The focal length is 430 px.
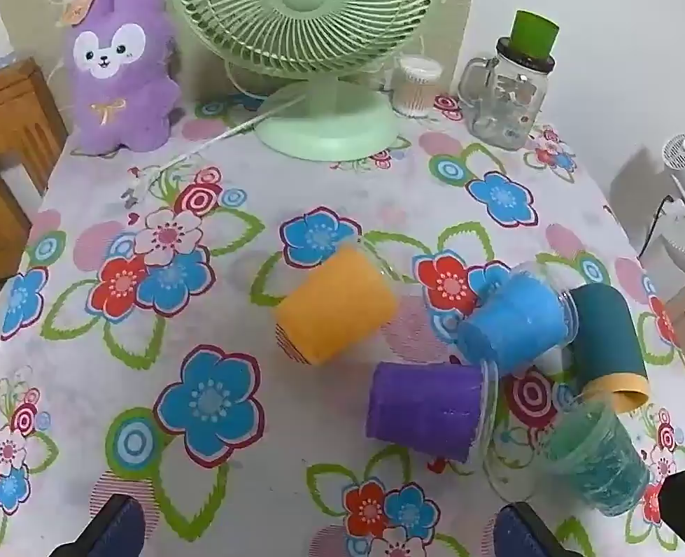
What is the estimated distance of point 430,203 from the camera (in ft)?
1.481

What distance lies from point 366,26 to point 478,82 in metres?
0.254

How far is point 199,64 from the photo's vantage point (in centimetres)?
51.5

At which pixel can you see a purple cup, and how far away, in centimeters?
[425,410], 25.6 centimeters

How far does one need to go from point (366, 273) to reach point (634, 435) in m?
0.292

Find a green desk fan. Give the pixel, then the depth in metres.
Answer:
[313,15], 0.301 metres

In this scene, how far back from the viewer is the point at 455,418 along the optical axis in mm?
248

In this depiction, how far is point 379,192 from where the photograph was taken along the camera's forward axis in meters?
0.454

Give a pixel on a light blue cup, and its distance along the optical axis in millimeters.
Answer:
[516,326], 302 millimeters

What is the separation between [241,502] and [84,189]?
401 millimetres

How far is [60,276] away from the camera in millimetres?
366

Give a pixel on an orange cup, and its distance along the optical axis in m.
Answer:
[334,305], 0.297 m

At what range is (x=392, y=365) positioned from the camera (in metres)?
0.279

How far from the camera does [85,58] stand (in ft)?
1.271

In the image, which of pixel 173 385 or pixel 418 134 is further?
pixel 418 134

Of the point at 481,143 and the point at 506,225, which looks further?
the point at 481,143

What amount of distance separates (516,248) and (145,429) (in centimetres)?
38.8

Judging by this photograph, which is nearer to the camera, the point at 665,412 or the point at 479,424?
the point at 479,424

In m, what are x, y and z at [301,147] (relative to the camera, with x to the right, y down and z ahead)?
(-0.044, -0.152, 0.477)

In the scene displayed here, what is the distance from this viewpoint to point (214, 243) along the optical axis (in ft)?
1.304

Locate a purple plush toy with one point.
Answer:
(124, 71)

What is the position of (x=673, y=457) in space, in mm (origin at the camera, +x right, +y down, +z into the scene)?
(332, 149, 303)
